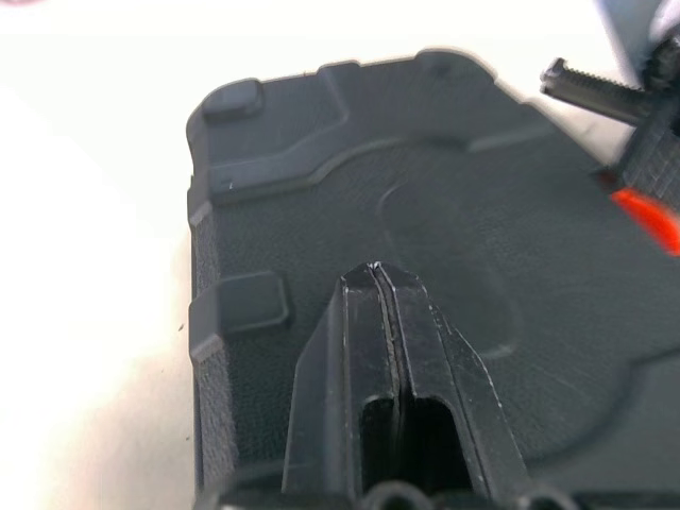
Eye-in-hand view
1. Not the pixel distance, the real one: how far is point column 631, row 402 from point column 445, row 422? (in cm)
approximately 5.7 centimeters
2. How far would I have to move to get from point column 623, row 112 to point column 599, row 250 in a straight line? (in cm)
approximately 6.2 centimeters
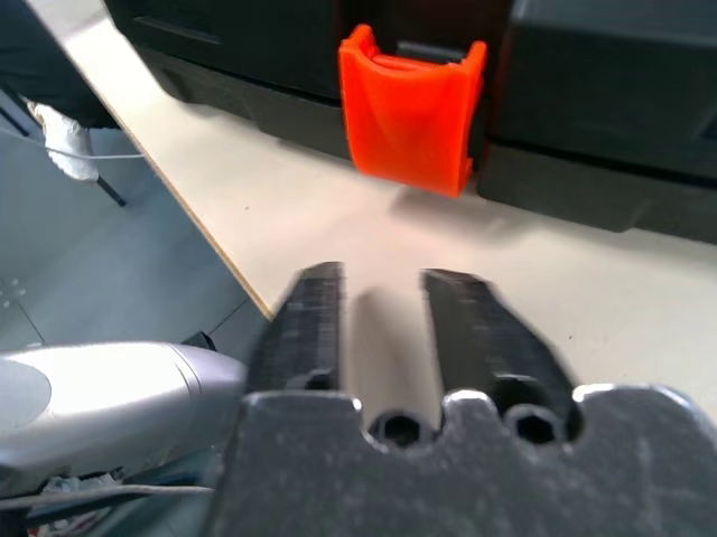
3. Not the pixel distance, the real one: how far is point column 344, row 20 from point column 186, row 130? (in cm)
approximately 10.8 centimeters
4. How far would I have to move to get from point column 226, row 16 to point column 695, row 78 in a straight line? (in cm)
approximately 10.9 centimeters
